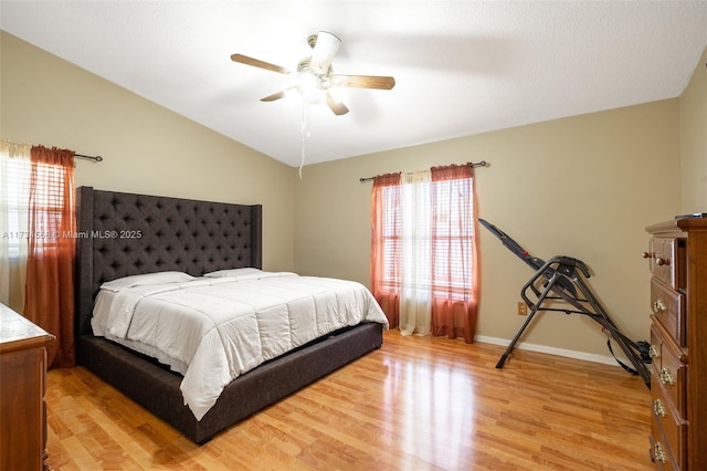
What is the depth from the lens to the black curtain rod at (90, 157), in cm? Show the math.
Edge pixels: (74, 156), (103, 159)
Real size across the view ~ 25.3 cm
Size in the image = sqrt((103 - 74)**2 + (159 - 156)**2) = 29 px
Focal length ~ 310 px
Distance from the camera = focal length * real size / size in the image = 310 * 25.3 / 29 = 270.4 cm
